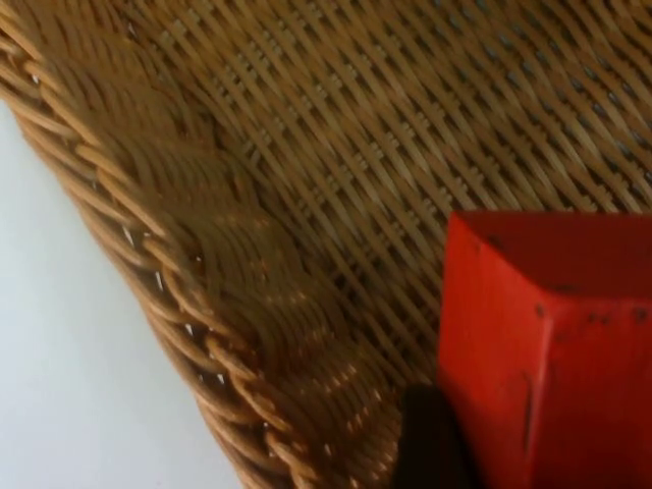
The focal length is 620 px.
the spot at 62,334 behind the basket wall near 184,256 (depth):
6.9 centimeters.
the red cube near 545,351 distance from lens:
7.4 centimeters.
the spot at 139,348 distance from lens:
19.5 centimeters.
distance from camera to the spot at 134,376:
19.3 centimeters.
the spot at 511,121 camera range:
18.4 centimeters.
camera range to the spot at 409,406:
10.6 centimeters.
